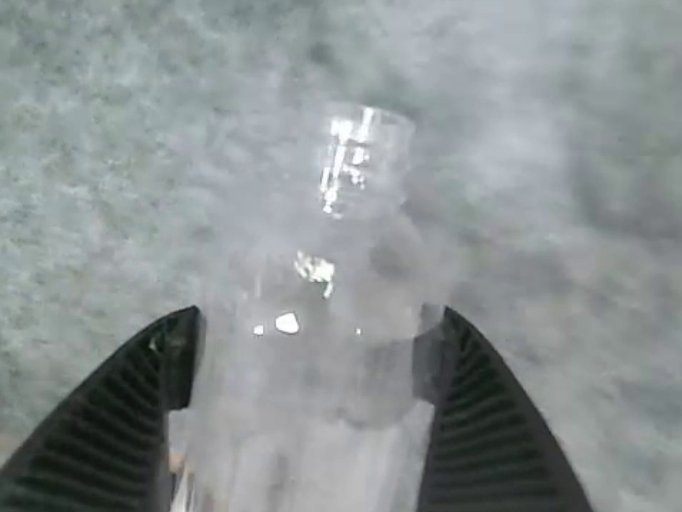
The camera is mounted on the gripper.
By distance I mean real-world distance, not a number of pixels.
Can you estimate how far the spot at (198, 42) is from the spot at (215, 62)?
0.5 cm

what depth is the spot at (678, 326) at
15.3 cm

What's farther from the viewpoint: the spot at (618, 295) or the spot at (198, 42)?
the spot at (618, 295)

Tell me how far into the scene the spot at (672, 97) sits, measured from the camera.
12.4 cm

